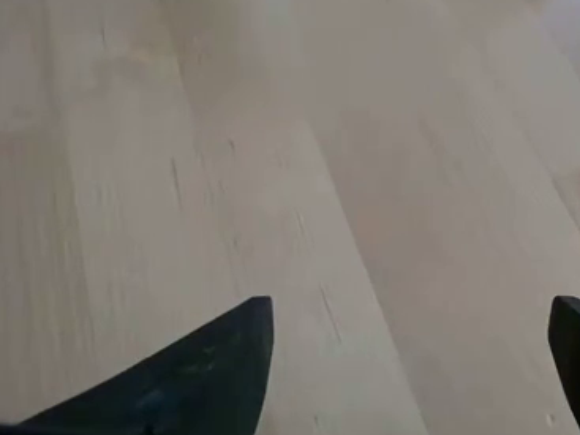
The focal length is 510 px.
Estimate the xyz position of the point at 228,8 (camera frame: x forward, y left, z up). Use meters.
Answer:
(0.258, 0.028, 0.100)

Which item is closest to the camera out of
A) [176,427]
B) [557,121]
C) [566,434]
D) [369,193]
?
[176,427]

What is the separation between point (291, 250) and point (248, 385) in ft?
0.354

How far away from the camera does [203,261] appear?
0.631 feet

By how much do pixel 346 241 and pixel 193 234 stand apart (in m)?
0.057

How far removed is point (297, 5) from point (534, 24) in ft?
0.416

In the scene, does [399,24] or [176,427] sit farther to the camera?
[399,24]

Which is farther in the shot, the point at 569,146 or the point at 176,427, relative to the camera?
the point at 569,146

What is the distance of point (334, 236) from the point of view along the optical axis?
0.199 metres

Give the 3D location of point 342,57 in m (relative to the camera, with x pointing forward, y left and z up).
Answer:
(0.245, -0.025, 0.075)

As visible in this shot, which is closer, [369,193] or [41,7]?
[369,193]

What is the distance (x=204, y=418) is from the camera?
0.072 m

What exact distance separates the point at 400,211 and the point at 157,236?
0.093 m

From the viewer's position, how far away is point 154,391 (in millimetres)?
67

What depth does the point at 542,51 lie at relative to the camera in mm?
254

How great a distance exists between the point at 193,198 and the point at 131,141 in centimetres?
3.7

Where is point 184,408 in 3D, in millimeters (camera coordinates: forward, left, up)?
(65, 13, -24)

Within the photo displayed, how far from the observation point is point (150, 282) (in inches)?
7.42

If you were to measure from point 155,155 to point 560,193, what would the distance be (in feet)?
0.560

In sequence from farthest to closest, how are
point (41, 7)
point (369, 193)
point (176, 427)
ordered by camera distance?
point (41, 7) > point (369, 193) > point (176, 427)

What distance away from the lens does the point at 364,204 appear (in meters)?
0.206

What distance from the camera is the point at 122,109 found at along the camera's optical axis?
0.225m

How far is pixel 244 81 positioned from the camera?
0.235 meters
